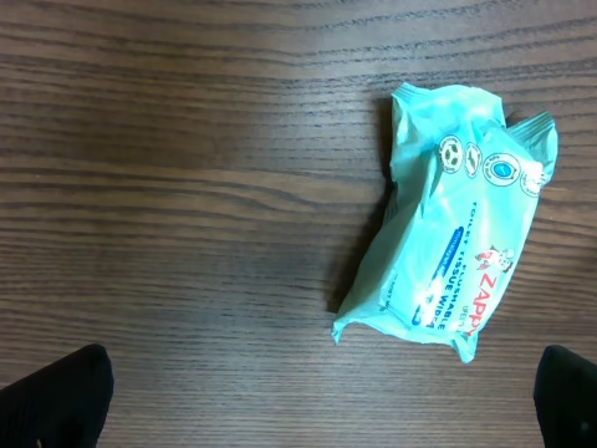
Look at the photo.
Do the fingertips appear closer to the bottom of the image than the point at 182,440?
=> No.
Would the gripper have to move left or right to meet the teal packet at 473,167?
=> Right.
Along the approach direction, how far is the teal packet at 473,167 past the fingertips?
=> About 0.081 m.
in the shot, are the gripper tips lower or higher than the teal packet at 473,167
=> Lower.
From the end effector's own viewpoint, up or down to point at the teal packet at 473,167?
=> Up.
